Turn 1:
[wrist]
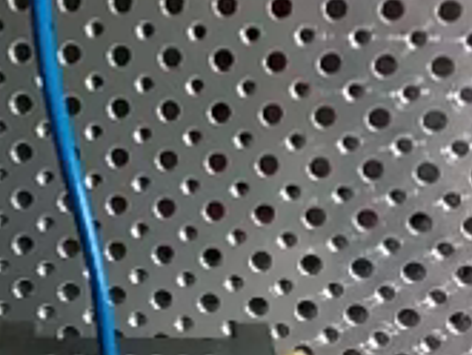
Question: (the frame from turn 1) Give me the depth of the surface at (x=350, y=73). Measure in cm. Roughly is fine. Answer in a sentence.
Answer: Relative to the camera, the surface at (x=350, y=73) sits at a depth of 34 centimeters.

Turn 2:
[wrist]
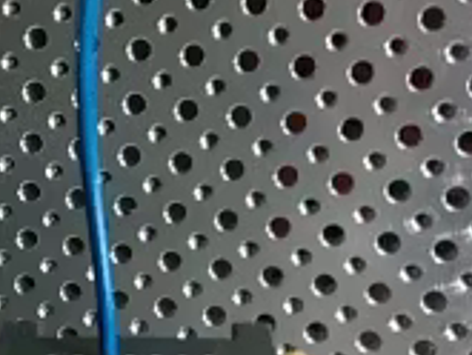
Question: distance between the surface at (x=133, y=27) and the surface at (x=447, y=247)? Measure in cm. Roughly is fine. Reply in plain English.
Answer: Straight-line distance, the surface at (x=133, y=27) to the surface at (x=447, y=247): 14 centimeters.

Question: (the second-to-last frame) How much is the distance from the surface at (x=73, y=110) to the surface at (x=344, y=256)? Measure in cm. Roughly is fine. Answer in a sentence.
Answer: The surface at (x=344, y=256) lies at a distance from the surface at (x=73, y=110) of about 13 centimeters.

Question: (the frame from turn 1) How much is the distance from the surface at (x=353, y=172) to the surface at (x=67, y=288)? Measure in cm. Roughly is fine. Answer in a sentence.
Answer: distance from the surface at (x=353, y=172) to the surface at (x=67, y=288) is roughly 13 centimeters

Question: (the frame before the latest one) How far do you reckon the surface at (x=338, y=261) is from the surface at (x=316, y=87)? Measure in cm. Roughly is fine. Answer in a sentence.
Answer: From the surface at (x=338, y=261) to the surface at (x=316, y=87) it is 7 centimeters.

